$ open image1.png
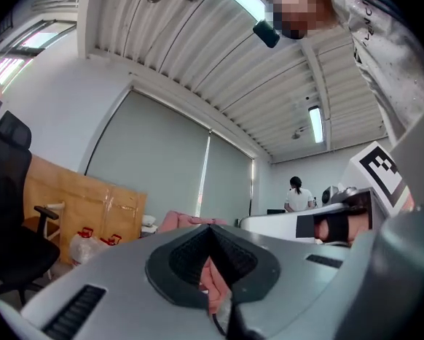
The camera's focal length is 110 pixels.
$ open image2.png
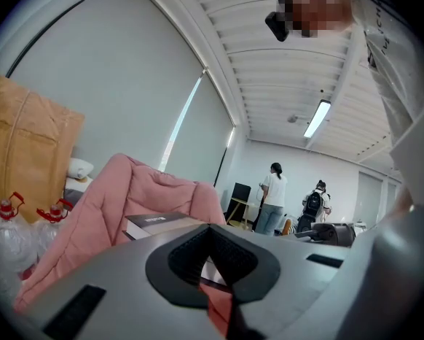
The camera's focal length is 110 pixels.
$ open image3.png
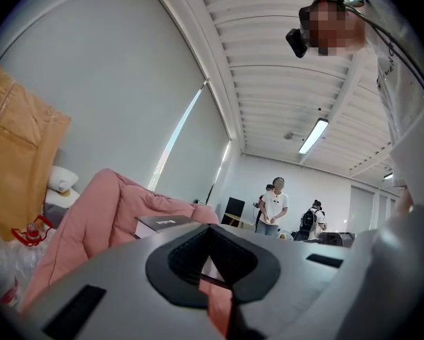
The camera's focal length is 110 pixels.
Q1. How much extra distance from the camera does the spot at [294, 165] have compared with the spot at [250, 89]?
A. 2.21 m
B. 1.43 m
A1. B

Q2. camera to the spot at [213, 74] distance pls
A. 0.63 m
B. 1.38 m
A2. B

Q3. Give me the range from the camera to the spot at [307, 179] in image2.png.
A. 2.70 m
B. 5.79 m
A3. A

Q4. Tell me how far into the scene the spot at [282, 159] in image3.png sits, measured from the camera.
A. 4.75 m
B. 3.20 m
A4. B

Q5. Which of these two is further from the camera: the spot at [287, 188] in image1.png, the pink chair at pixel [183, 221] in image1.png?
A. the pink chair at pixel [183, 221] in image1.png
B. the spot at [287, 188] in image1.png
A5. B

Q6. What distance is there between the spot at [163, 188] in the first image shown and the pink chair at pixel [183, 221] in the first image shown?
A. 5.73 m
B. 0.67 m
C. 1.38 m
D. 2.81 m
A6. B

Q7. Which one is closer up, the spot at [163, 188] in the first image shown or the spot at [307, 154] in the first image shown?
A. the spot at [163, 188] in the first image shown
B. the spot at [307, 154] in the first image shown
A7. A

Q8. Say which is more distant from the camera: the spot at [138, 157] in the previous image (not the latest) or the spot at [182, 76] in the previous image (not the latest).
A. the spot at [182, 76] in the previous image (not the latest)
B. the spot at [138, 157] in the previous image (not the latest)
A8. A

